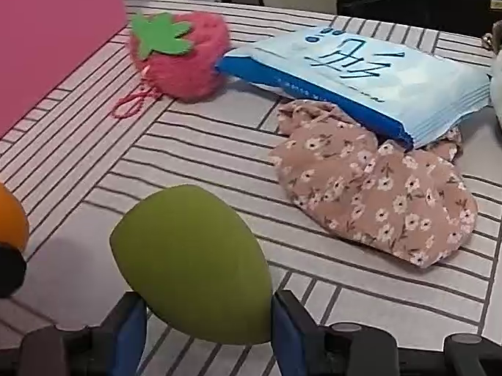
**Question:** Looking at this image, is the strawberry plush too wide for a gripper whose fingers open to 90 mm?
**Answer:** no

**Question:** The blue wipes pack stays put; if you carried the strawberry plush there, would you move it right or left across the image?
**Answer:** right

